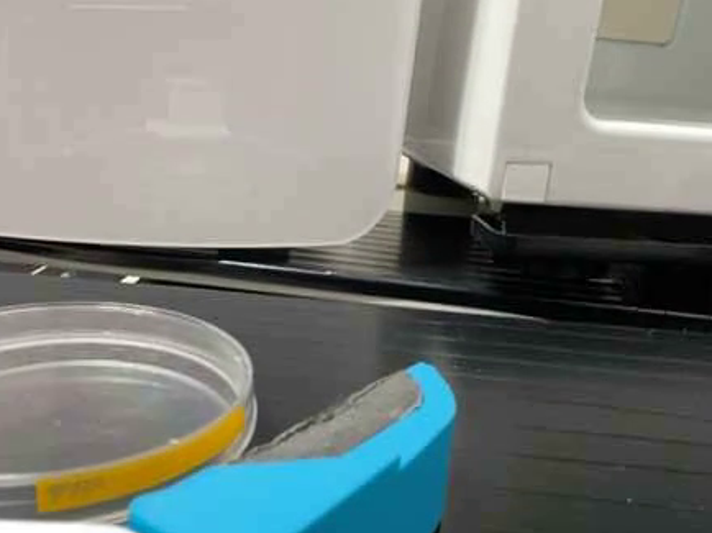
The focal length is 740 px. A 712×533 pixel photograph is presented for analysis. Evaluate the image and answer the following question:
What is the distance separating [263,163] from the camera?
382 mm

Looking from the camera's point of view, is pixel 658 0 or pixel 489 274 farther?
pixel 658 0

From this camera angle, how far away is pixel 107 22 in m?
0.361

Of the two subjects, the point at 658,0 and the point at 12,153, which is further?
the point at 658,0

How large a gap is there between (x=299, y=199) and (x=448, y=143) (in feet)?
0.285

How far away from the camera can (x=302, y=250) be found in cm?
42.2

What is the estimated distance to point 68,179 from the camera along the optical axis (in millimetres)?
387

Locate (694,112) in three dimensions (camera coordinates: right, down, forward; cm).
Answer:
(23.5, -10.7, 53.4)

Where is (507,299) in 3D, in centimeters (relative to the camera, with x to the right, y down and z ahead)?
(7.8, 1.7, 38.3)

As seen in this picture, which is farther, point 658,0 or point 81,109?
point 658,0

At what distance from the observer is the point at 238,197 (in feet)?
1.276

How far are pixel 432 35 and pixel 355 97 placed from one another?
0.086 metres

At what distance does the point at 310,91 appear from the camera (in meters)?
0.369

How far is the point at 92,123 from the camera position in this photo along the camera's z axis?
0.377 meters

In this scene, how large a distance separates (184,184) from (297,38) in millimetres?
94

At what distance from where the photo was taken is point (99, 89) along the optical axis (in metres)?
0.372

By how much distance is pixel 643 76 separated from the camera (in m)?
0.532

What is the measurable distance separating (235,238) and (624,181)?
0.197 metres

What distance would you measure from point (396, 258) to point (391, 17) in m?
0.131

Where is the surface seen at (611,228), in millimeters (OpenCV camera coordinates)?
(123, -18, 366)

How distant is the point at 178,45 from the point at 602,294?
0.246m
